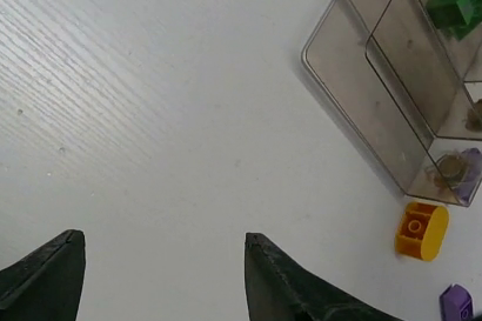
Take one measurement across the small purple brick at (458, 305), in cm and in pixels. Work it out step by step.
Real span: about 3.9 cm
Edges: (441, 308), (472, 304)
Span in pixels = sqrt((472 - 441)^2 + (308 - 304)^2) = 31 px
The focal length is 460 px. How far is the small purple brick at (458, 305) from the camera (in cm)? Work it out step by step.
Distance = focal length * real span / span in pixels = 460 * 3.9 / 31 = 57.9 cm
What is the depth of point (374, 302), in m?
0.505
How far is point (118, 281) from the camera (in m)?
0.327
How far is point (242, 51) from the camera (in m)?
0.355
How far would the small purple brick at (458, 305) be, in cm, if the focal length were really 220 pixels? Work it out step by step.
Distance = focal length * real span / span in pixels = 220 * 3.9 / 31 = 27.7 cm
